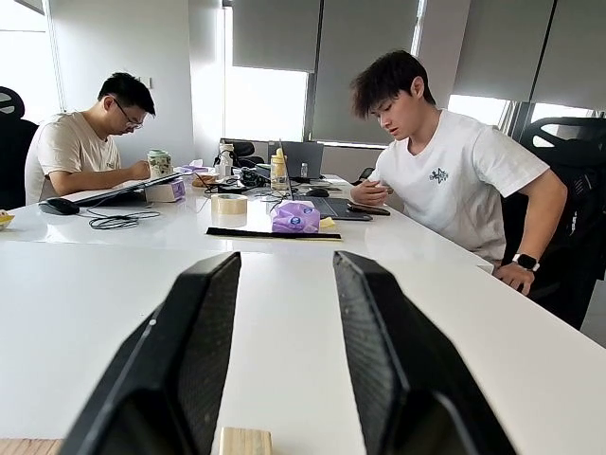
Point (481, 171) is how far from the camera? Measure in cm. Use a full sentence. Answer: The distance between the lens and point (481, 171) is 80.6cm.
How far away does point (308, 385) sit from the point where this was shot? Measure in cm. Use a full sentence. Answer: The range from the camera to point (308, 385) is 26.9cm.
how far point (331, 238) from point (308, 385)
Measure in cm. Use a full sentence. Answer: In the real scene, point (331, 238) and point (308, 385) are separated by 43.6cm, point to point.
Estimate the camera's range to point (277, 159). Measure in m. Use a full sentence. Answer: From the viewpoint of this photo, point (277, 159) is 1.252m away.
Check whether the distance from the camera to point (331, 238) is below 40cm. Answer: No.
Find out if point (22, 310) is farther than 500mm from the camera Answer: No.
